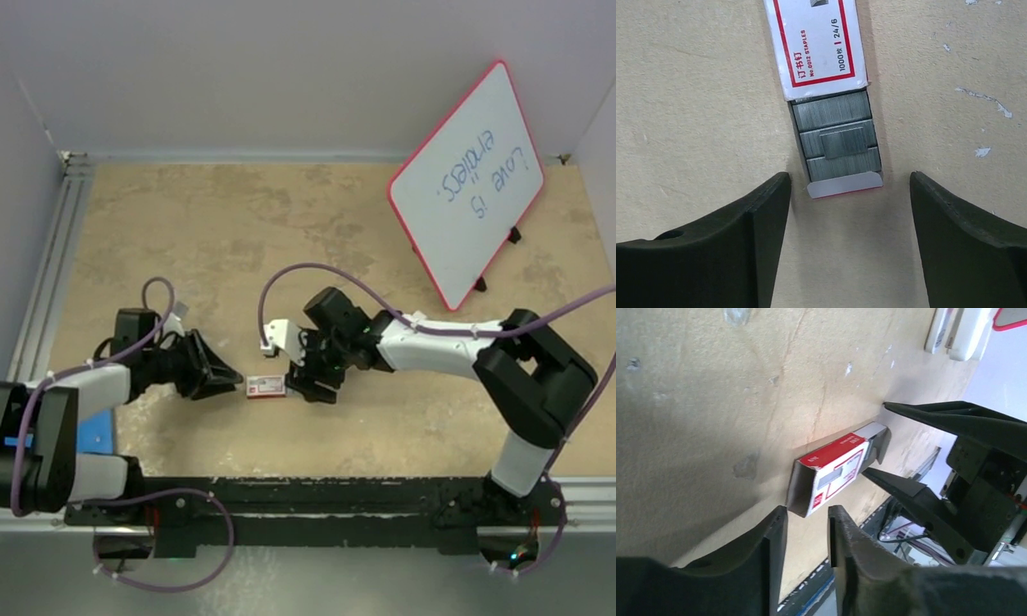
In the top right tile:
distance from fingertips to the pale tray at 844,185 ... 5 mm
measured fingertip distance to the staples at 836,130 ... 25 mm
